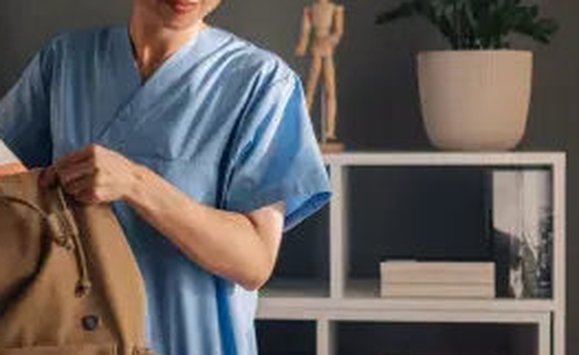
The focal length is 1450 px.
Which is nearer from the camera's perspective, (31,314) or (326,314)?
(31,314)

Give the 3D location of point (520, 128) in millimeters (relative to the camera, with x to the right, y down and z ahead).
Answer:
(492, -104, 3123)

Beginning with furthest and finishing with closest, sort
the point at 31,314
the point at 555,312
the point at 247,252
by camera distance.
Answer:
the point at 555,312
the point at 247,252
the point at 31,314

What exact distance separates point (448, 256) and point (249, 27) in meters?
0.72

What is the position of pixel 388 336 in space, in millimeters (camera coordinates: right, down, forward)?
(232, 372, 3472)

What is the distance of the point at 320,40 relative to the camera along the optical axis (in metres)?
3.18

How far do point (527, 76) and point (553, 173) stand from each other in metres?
0.22

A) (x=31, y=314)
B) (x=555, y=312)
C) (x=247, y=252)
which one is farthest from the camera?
(x=555, y=312)

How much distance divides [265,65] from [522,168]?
4.31 feet

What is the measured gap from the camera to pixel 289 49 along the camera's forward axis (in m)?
3.45

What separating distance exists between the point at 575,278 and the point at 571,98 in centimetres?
42

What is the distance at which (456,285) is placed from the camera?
10.1ft

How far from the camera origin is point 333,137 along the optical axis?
10.5 ft

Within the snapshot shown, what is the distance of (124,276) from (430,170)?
1948 mm

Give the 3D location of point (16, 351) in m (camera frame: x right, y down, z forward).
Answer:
(-0.28, 0.18, 1.49)

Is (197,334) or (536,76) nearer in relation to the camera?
(197,334)

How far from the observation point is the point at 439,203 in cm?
346

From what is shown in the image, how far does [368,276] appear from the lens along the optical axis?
3.49 m

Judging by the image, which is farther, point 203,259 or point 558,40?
point 558,40

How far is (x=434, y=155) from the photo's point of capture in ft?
10.1

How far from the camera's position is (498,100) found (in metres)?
3.08

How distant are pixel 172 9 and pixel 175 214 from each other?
0.30 meters

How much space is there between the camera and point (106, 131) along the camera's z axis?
6.44 feet
